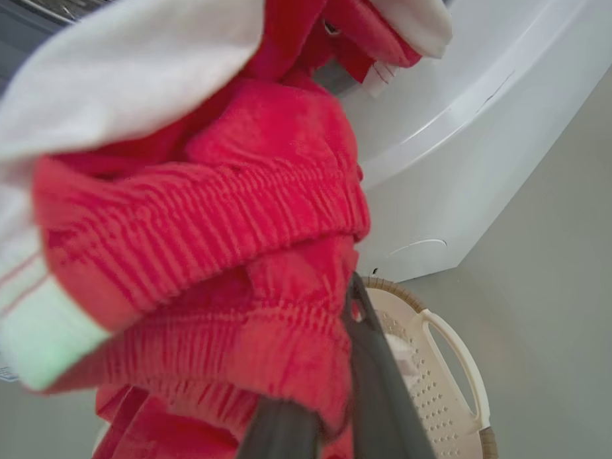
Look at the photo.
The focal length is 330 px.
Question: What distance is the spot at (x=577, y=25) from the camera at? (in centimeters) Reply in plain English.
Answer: Seen from the camera, the spot at (x=577, y=25) lies at a depth of 17.0cm.

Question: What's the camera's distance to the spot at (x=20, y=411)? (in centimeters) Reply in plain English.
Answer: Relative to the camera, the spot at (x=20, y=411) sits at a depth of 37.2cm.

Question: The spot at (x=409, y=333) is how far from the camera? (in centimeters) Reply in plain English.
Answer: The z-distance from the camera to the spot at (x=409, y=333) is 28.9cm.

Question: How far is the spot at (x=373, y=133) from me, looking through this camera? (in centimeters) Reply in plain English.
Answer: In camera coordinates, the spot at (x=373, y=133) has a depth of 23.5cm.

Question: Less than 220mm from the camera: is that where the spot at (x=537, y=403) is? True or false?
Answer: false

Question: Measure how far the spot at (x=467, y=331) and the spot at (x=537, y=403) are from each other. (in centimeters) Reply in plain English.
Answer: The vector from the spot at (x=467, y=331) to the spot at (x=537, y=403) has a length of 11.4cm.

